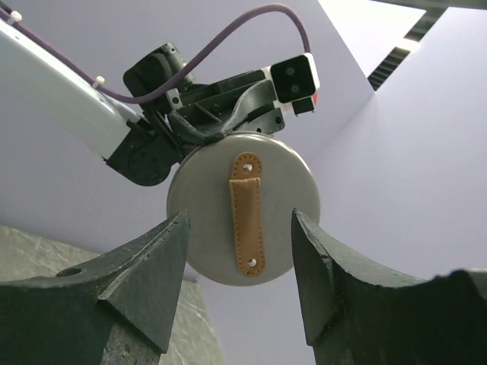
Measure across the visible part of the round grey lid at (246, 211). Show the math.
Actual span ≈ 10.0 cm
Edges: (215, 142), (276, 277)
Apparent span = sqrt((276 - 215)^2 + (277 - 142)^2) = 148 px
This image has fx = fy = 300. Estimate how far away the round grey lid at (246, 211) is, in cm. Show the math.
Depth = focal length * actual span / apparent span = 300 * 10.0 / 148 = 20.3 cm
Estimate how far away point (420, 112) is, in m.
0.81
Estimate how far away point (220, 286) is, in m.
1.00
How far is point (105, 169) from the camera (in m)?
0.73
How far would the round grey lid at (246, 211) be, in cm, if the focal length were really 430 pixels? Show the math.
Depth = focal length * actual span / apparent span = 430 * 10.0 / 148 = 29.1 cm
